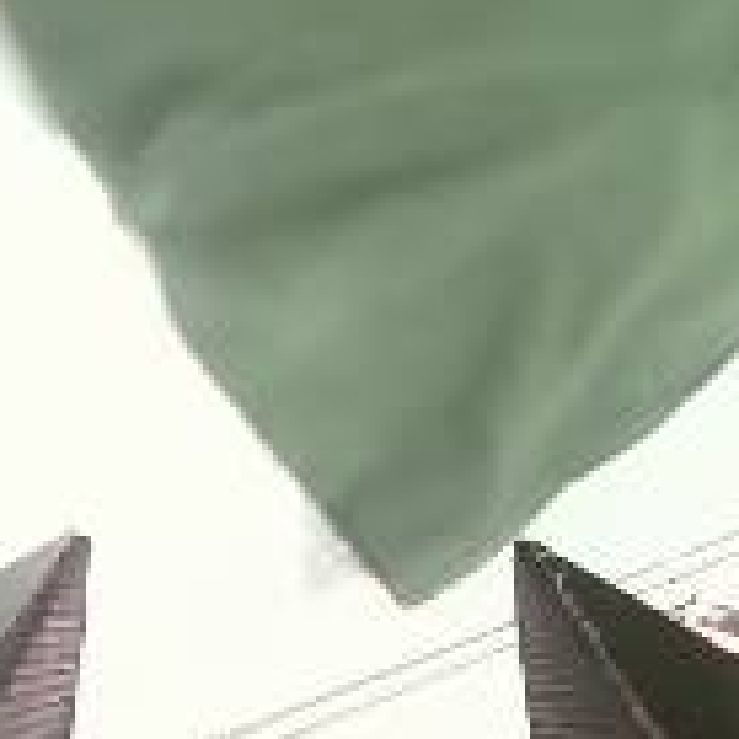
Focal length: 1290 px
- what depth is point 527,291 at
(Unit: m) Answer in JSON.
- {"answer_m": 0.305}
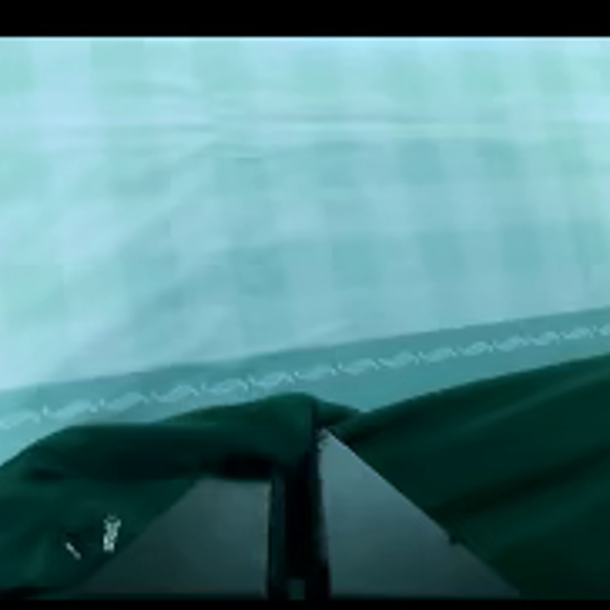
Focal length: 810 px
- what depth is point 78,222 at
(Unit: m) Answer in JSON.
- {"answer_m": 0.543}
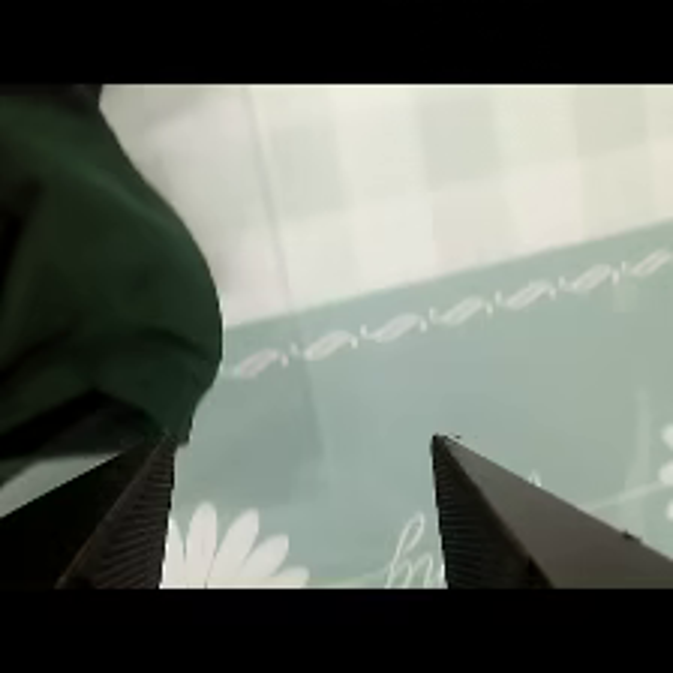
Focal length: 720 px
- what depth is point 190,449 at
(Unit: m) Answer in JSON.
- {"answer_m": 0.324}
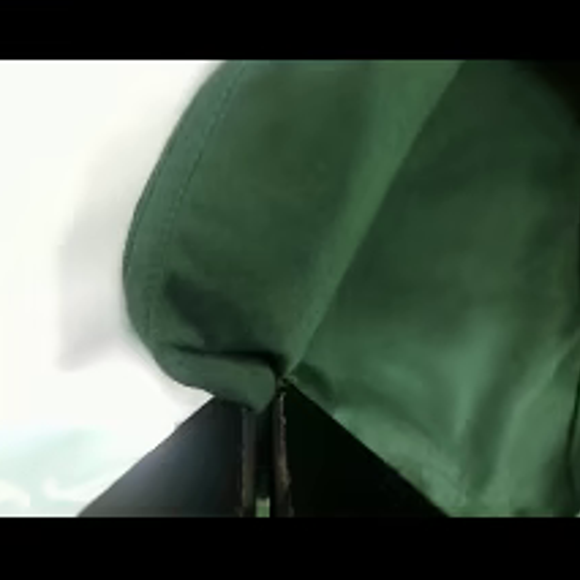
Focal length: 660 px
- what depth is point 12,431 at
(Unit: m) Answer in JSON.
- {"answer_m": 0.151}
